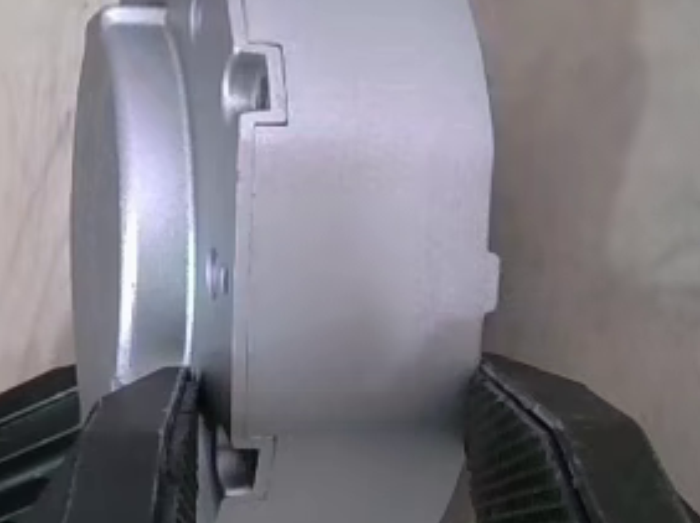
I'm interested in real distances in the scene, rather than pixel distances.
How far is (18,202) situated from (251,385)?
0.278m

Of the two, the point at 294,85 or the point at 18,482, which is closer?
the point at 294,85

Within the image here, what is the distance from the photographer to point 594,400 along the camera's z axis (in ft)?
0.263

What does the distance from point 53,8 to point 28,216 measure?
7.8 centimetres

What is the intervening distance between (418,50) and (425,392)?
0.032 m

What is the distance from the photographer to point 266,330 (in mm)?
88

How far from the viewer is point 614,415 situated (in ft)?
0.254

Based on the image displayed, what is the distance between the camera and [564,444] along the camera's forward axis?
0.244 feet

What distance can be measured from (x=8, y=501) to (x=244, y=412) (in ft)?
0.301

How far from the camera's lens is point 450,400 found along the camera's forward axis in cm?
9.5

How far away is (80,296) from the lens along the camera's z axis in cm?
13.3

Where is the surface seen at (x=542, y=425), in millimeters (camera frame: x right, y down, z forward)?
(15, 13, 77)

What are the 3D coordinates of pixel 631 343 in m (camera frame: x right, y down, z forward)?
(0.029, 0.009, 0.106)

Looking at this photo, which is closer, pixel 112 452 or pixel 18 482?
pixel 112 452

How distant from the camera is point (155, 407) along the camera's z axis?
0.082m

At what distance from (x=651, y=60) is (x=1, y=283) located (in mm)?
286

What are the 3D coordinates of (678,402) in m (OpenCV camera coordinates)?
(0.032, 0.014, 0.099)

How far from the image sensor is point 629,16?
115 millimetres

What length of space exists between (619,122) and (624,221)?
0.012 m

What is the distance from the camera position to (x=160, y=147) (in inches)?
4.16
